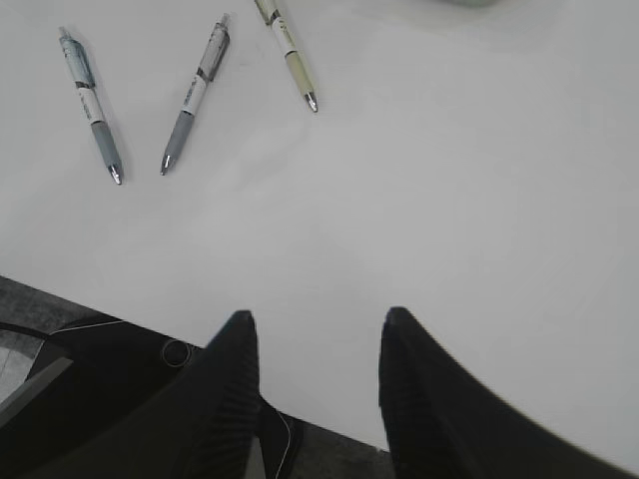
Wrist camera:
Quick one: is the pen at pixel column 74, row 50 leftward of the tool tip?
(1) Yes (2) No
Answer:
(1)
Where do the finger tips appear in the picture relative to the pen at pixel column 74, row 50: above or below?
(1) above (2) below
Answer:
(2)
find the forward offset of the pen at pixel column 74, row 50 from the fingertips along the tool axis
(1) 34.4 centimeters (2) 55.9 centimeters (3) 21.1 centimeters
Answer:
(1)
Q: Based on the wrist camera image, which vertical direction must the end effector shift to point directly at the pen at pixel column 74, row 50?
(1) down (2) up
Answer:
(2)
